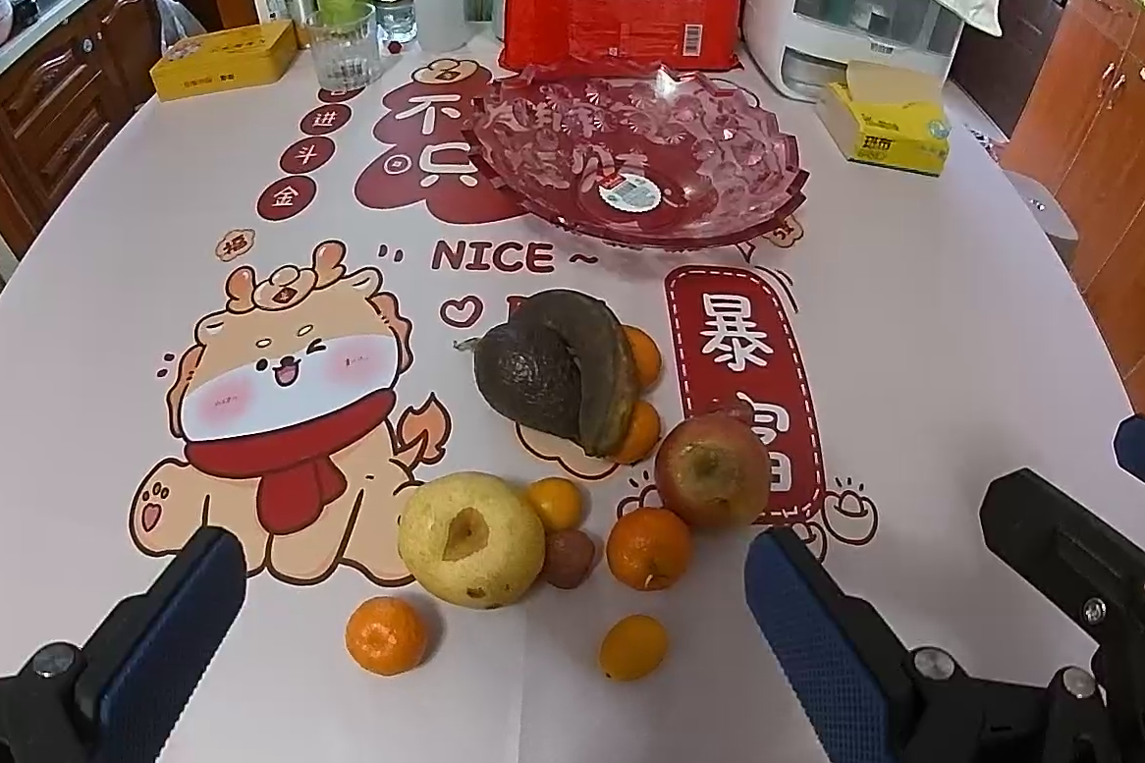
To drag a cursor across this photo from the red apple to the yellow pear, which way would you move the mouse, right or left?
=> left
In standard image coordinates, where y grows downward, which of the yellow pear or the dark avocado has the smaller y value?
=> the dark avocado
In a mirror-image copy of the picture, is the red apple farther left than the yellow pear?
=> yes
